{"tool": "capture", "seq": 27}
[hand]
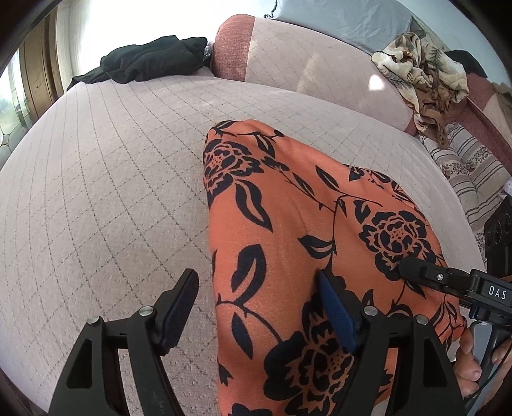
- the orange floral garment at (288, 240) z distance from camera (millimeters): 106
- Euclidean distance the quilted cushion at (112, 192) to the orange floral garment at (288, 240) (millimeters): 179
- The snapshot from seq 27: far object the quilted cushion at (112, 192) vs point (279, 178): quilted cushion at (112, 192)
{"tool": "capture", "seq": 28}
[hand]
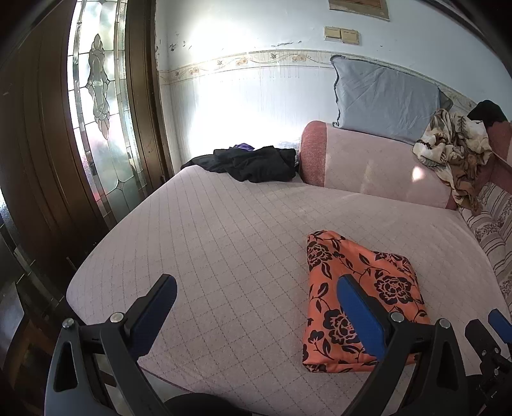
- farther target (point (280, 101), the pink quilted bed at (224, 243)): point (280, 101)
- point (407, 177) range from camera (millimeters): 564
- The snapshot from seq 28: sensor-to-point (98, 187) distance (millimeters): 665
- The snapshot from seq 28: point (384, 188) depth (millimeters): 606
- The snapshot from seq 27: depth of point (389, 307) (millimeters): 106
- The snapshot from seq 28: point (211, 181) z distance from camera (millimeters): 692
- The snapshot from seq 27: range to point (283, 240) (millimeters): 104
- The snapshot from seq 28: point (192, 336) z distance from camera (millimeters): 258
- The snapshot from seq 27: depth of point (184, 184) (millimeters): 188
